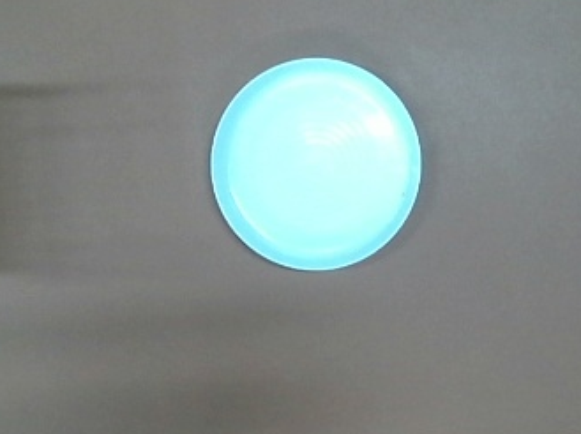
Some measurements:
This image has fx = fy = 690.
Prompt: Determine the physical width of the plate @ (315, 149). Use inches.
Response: 7.4 in

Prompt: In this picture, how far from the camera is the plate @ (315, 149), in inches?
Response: 24.1 in

